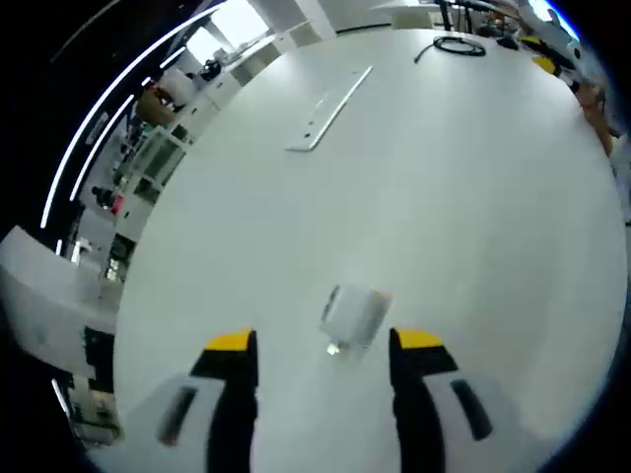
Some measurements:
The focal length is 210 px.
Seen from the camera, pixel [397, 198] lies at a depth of 21.1 cm.
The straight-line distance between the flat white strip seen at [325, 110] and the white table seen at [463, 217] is 30.0 cm.
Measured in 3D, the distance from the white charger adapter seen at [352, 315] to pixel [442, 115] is 29.1 cm.
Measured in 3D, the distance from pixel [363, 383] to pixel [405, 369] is 11.5 cm.
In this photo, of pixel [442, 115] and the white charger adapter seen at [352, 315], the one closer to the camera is the white charger adapter seen at [352, 315].
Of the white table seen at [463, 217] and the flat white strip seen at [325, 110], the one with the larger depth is the flat white strip.
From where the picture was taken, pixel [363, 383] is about 15.2 cm away.
